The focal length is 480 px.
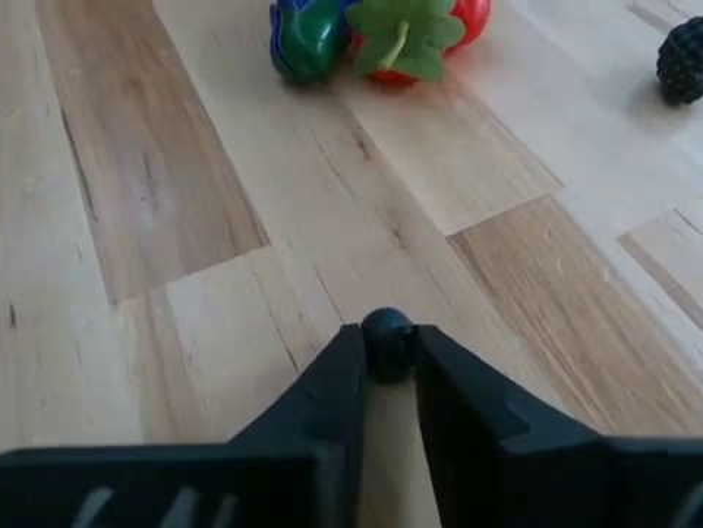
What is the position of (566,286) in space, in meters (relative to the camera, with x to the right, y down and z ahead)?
(0.057, 0.006, 0.126)

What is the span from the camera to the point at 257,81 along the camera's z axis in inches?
6.71

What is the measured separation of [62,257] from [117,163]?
0.04m

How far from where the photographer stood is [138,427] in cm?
10.4

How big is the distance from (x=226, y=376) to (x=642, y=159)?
0.14 meters

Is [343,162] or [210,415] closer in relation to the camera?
[210,415]

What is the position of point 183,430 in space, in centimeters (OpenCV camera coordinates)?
(-3.7, 3.7, 10.4)

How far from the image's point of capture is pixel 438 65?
15.1 cm

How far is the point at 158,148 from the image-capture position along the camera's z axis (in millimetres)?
151

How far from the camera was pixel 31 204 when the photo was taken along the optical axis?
13.8 centimetres

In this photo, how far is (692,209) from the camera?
0.468ft

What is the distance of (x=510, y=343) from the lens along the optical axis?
117 millimetres

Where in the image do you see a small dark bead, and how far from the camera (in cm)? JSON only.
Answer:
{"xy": [385, 336], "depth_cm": 10.8}

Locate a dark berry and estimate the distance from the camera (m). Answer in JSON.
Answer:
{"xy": [689, 55], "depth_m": 0.156}

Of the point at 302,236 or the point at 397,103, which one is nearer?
the point at 302,236

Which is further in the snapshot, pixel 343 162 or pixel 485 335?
pixel 343 162

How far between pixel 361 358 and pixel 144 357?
58 mm

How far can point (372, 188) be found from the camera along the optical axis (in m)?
0.14

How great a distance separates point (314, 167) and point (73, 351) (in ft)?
0.27
